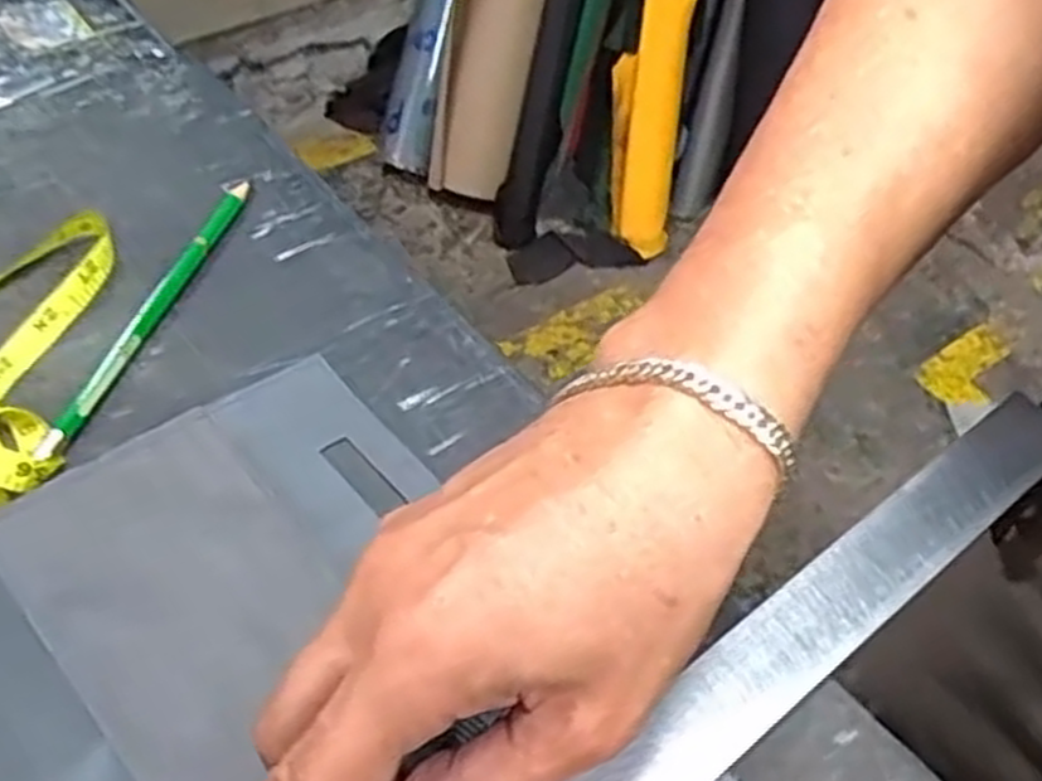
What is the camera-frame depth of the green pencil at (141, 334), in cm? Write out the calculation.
Opposite edges: (248, 182), (42, 459)
Actual size across the view ≈ 13.3 cm
Size in the image = √((248 − 42)² + (459 − 182)²) = 345 px
Focal length ≈ 990 px
Depth = focal length × actual size ÷ size in the image = 990 × 13.3 ÷ 345 = 38.2 cm
